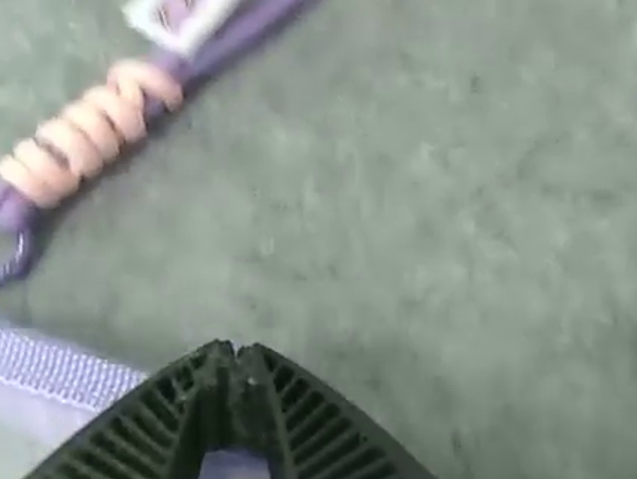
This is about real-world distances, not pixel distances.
The estimated distance from the spot at pixel (78, 336) to the spot at pixel (425, 218) is 7.6 centimeters.
The estimated distance from the spot at pixel (415, 278) to the spot at pixel (452, 142) is 3.3 centimeters.
The estimated distance from the spot at pixel (582, 388) to the spot at pixel (325, 45) is 9.4 centimeters.
